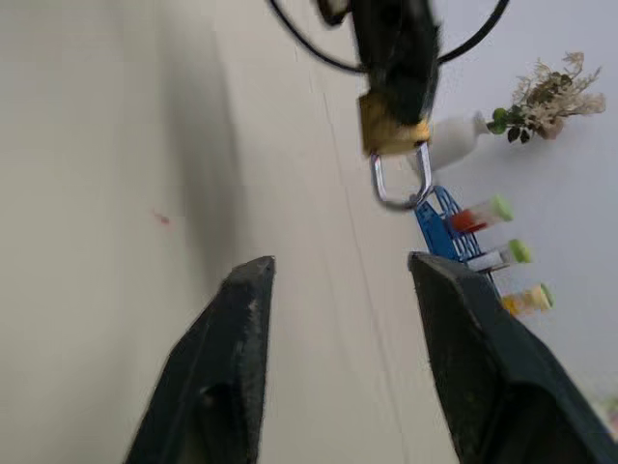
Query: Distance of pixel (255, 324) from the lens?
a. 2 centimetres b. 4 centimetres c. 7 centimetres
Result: c.
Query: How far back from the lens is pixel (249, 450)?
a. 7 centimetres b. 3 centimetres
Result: a.
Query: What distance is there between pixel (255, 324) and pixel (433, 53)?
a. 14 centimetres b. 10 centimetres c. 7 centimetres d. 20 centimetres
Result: a.
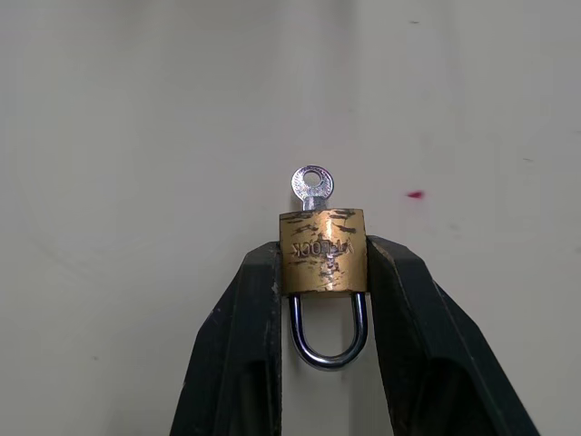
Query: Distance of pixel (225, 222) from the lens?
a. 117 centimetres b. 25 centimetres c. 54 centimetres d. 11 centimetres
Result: d.
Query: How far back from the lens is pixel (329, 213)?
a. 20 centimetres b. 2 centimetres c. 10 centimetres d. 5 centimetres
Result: c.
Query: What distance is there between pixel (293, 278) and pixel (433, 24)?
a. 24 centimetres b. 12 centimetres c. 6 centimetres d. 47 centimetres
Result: b.
